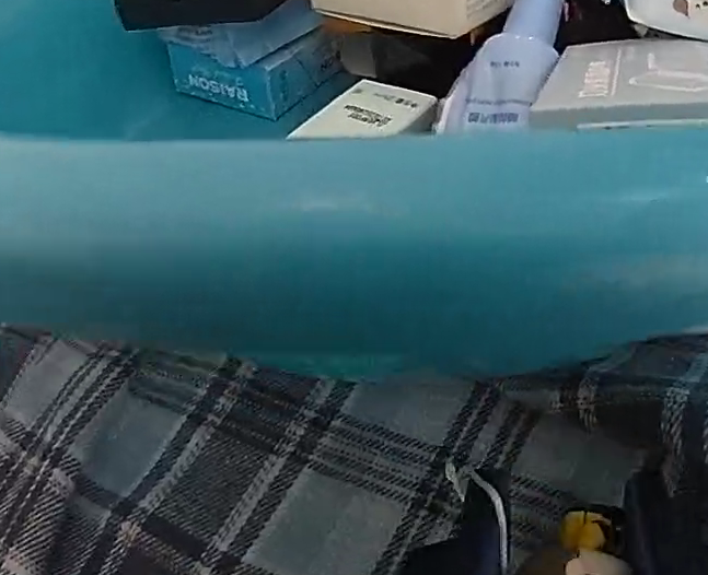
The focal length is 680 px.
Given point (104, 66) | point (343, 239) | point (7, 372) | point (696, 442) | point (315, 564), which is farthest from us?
point (104, 66)

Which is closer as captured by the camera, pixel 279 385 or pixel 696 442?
pixel 696 442

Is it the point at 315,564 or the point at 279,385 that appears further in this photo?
the point at 279,385

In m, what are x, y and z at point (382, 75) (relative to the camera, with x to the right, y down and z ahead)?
(0.006, -0.066, 0.204)

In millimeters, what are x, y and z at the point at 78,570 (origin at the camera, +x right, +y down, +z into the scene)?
(-68, 62, 138)

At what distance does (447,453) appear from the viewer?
0.14 metres

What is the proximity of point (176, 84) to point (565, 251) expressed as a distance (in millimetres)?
238

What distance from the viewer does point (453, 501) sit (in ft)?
0.45

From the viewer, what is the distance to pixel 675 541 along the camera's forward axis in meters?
0.09

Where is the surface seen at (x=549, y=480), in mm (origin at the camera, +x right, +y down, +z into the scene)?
(41, 42, 136)

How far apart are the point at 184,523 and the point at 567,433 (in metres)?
0.09

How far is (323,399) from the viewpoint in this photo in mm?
159

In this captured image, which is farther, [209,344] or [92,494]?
[92,494]

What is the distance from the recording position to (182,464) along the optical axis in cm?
15.3

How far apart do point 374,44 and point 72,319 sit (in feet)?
0.53

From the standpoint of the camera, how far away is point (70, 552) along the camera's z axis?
139 millimetres

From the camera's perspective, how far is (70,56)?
0.23 meters

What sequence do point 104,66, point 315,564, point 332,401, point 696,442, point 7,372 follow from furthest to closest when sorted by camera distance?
1. point 104,66
2. point 7,372
3. point 332,401
4. point 315,564
5. point 696,442

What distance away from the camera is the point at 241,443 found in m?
0.15

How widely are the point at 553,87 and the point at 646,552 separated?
96 mm

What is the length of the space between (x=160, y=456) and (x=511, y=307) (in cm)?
12.5

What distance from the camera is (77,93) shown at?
228 mm

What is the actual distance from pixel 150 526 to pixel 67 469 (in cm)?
2.4
